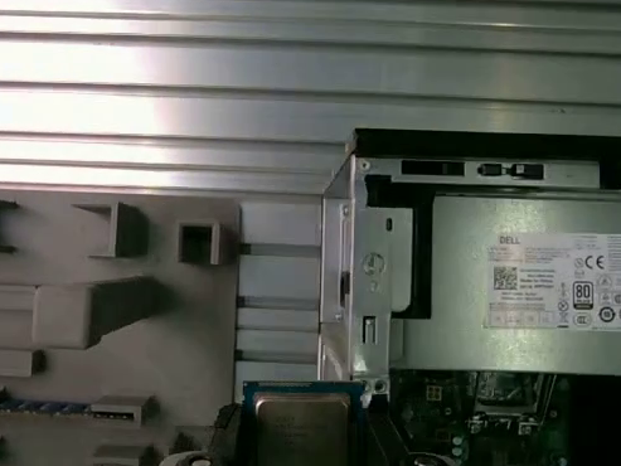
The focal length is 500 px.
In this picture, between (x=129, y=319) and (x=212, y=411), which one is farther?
(x=212, y=411)

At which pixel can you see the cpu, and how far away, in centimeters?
(301, 446), 15.2 centimeters

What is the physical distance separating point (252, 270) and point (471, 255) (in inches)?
7.51

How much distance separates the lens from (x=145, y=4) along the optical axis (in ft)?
1.25

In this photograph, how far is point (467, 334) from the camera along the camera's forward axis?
0.22 m

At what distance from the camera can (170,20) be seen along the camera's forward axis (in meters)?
0.38

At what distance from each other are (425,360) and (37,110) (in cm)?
33.9

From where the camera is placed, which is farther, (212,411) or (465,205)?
(212,411)

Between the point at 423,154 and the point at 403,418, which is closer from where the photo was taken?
the point at 423,154

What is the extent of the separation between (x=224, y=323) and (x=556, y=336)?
22.2cm

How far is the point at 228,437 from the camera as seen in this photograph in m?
0.13

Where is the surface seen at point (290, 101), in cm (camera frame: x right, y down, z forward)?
(-1.6, -10.1, 38.4)

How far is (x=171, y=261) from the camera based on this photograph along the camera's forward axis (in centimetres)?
36.5

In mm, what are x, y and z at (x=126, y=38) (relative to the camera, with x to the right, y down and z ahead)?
(-144, -153, 380)

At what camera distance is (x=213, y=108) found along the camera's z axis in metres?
0.38

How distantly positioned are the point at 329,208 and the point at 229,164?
0.08 m

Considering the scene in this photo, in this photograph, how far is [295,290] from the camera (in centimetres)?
37.7

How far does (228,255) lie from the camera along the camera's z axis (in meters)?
0.37
